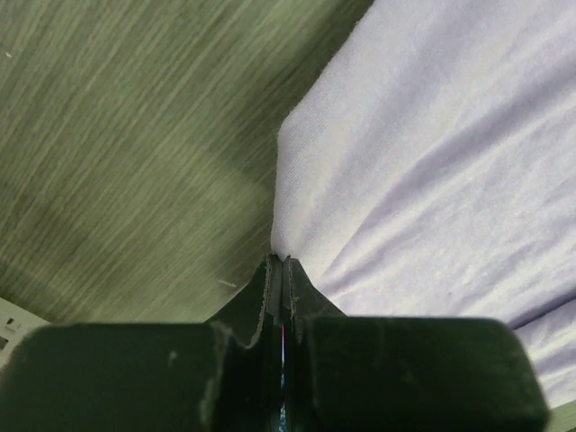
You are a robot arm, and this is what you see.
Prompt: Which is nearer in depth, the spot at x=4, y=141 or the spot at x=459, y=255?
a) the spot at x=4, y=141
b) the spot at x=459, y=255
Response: a

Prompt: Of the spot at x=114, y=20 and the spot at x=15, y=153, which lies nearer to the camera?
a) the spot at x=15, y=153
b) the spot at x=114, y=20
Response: b

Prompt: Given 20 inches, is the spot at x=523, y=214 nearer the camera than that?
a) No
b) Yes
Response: b

